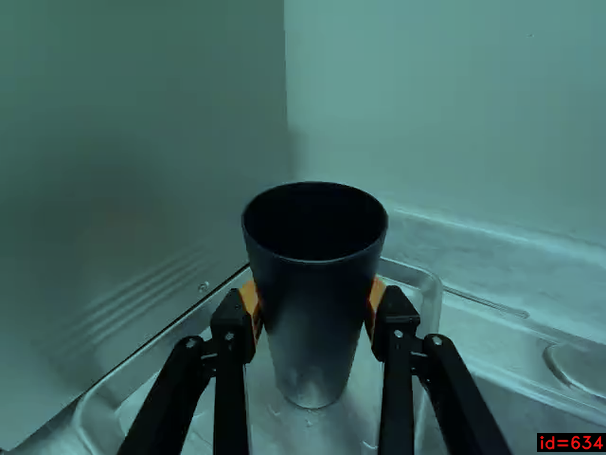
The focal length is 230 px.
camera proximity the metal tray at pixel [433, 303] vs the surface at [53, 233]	The surface at [53, 233].
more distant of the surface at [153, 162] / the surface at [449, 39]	The surface at [449, 39].
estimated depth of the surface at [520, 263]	273 millimetres.
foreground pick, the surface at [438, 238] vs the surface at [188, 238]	The surface at [188, 238].
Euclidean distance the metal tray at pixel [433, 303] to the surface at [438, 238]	92 millimetres.
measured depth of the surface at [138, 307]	191 millimetres.
